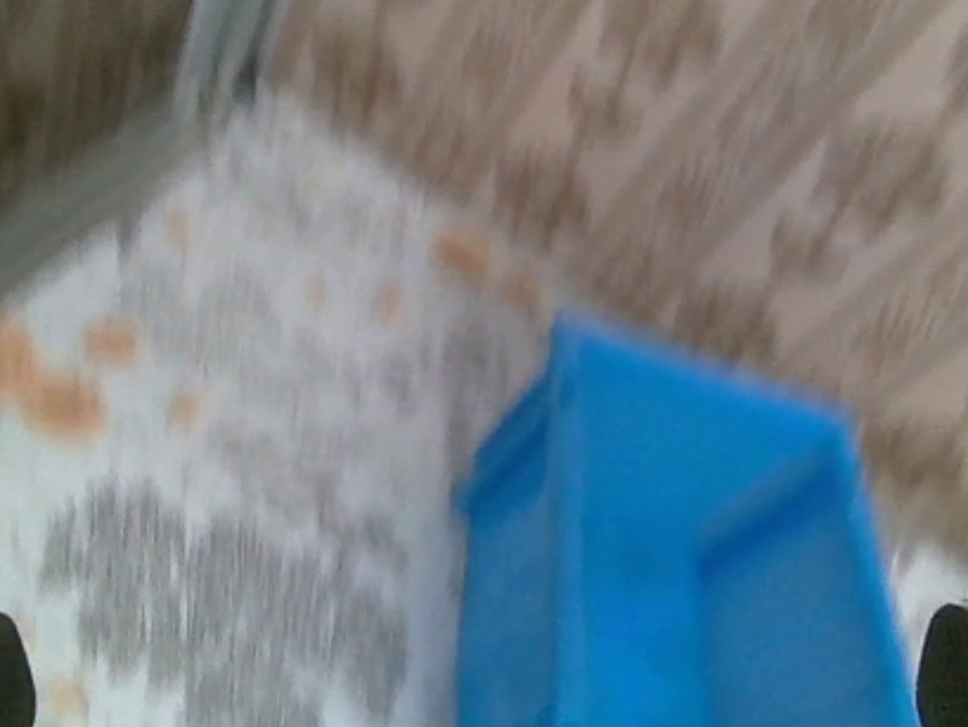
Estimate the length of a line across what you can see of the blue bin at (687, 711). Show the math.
Real size ≈ 17.0 cm
Edges: (465, 600), (888, 600)
Size in the image = 888 - 465 = 423 px
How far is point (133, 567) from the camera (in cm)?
36.3
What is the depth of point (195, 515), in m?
0.387
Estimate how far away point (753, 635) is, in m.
0.418
